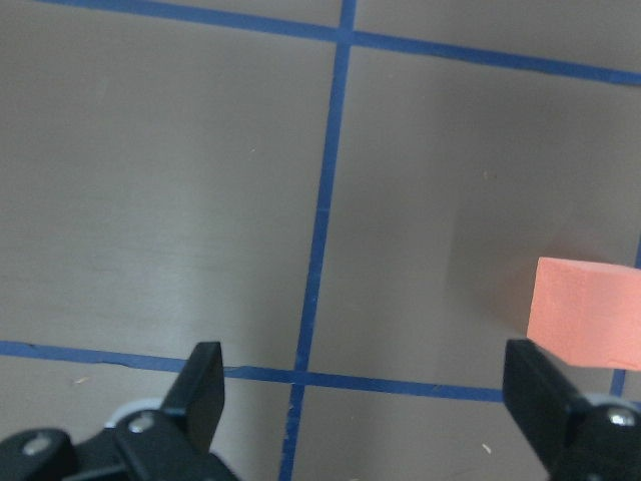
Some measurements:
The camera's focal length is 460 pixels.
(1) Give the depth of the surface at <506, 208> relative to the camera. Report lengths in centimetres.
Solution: 34.5 cm
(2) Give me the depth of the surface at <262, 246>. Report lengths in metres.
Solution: 0.341 m
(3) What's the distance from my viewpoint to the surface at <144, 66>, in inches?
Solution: 12.8 in
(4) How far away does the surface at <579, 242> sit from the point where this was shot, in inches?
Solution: 13.8 in
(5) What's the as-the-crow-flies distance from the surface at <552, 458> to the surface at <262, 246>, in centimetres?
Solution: 25.4 cm
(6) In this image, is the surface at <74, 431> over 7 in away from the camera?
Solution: Yes
